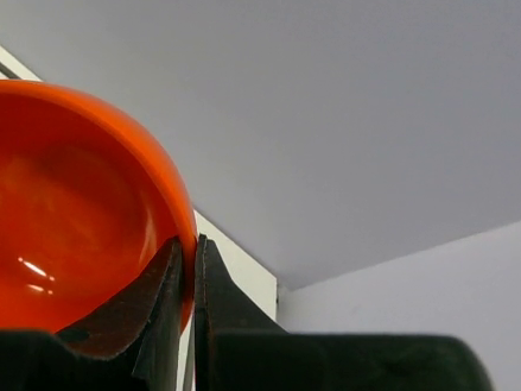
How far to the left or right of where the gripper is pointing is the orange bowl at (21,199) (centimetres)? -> left: 6.7
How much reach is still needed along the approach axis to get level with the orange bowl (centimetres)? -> 3.2
